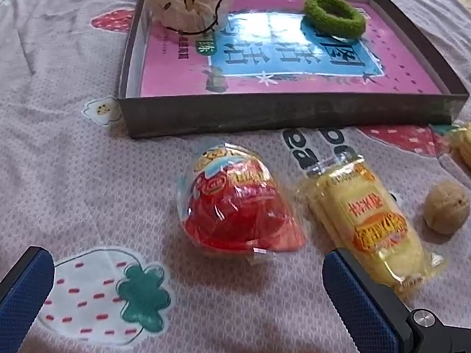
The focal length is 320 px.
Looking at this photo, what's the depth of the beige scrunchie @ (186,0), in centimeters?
Approximately 29.7 cm
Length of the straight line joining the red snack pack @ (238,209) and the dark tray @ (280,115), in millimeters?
Approximately 112 mm
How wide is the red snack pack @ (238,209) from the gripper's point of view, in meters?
Approximately 0.046 m
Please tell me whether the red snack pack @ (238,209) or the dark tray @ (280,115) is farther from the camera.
The dark tray
